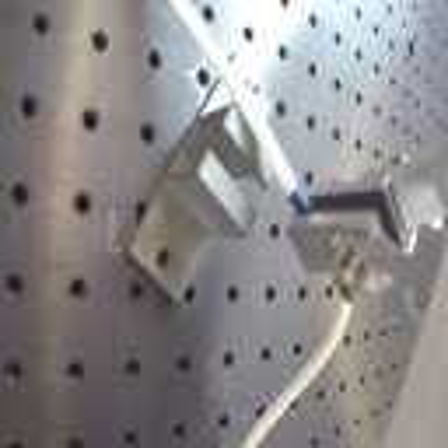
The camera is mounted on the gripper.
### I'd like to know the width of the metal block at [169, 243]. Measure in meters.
0.030 m

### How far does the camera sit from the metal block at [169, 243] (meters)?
0.150 m

